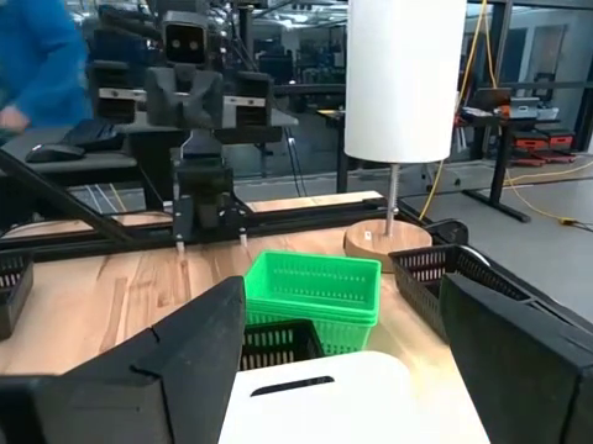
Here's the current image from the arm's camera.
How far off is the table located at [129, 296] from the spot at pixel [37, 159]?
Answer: Around 640 mm.
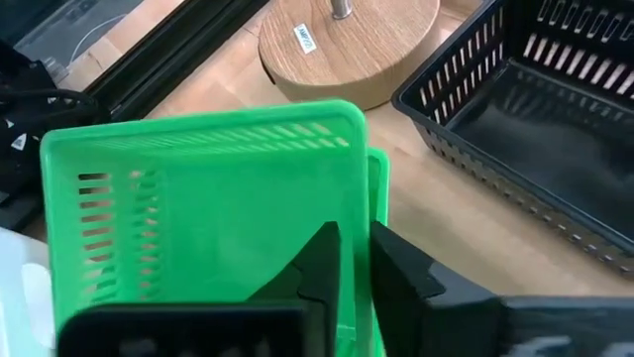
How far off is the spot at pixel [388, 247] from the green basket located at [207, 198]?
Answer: Around 94 mm.
